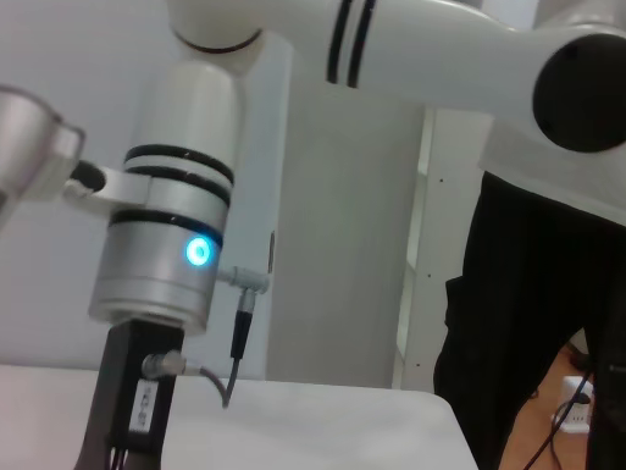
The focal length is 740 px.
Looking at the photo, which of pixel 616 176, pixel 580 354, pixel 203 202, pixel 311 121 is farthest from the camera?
pixel 580 354

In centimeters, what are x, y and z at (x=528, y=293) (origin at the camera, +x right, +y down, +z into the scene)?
(29.5, 8.0, 102.1)

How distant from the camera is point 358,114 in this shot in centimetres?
174.5

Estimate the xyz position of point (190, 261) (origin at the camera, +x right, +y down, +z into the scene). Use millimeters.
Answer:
(-69, 15, 420)

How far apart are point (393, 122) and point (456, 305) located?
0.764m

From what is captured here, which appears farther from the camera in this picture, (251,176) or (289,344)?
(289,344)

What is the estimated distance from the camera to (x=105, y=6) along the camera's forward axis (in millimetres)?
671

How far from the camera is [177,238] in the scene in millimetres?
418

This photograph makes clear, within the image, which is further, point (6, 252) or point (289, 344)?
point (289, 344)

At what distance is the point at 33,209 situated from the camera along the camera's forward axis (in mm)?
727

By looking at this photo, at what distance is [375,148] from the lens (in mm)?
1770

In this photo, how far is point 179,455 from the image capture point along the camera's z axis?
0.633 m

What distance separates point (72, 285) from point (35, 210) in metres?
0.083

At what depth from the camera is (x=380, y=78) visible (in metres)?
0.480

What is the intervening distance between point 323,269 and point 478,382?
80.4 centimetres

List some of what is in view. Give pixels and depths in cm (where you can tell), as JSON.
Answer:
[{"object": "orange-brown floor", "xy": [549, 412]}, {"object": "small white box", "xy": [577, 410]}, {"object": "person", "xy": [598, 327], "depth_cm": 98.7}]

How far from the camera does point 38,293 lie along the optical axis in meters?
0.752

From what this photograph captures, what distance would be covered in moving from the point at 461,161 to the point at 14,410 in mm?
1196
